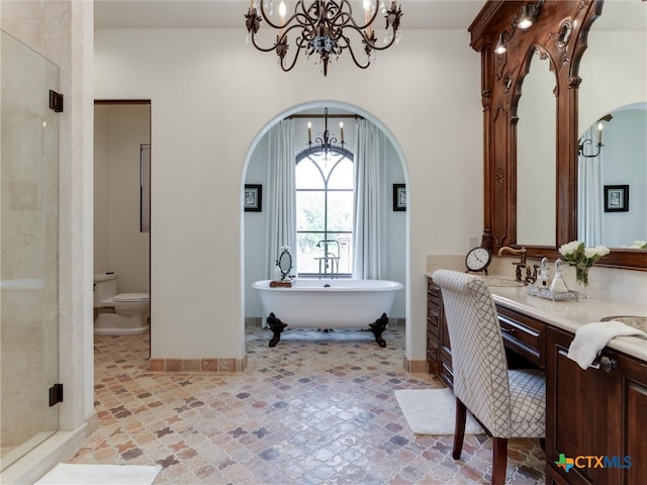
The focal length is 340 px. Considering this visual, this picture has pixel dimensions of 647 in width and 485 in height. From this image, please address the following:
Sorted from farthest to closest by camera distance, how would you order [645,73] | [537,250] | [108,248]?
[108,248] > [537,250] > [645,73]

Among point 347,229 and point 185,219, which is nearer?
point 185,219

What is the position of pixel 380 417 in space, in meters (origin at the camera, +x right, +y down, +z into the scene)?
(0.38, 1.18, 2.32)

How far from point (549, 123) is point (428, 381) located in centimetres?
217

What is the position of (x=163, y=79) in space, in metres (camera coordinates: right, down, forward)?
(-1.45, -1.48, 3.12)

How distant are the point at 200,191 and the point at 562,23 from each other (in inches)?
115

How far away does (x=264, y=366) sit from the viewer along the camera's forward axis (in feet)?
10.7

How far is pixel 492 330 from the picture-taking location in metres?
1.48

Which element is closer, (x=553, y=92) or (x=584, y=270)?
(x=584, y=270)

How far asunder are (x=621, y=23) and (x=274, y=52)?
2471 millimetres

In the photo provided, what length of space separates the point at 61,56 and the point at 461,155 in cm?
305

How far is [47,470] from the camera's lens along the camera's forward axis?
1787 millimetres

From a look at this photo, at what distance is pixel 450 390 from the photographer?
2686 mm

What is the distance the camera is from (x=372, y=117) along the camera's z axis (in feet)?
10.4

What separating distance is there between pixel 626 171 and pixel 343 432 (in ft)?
7.05

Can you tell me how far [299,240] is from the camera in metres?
5.05

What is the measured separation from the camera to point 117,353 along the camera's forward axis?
3621 mm

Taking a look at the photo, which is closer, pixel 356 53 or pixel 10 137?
pixel 10 137

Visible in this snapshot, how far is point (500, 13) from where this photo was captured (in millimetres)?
2705

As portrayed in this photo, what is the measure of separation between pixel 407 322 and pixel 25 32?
3.45 meters

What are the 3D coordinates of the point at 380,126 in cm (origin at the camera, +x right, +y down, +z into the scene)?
(53, -108, 320)

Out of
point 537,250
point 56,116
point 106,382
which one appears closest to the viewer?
point 56,116

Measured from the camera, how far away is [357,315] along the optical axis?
3826 millimetres
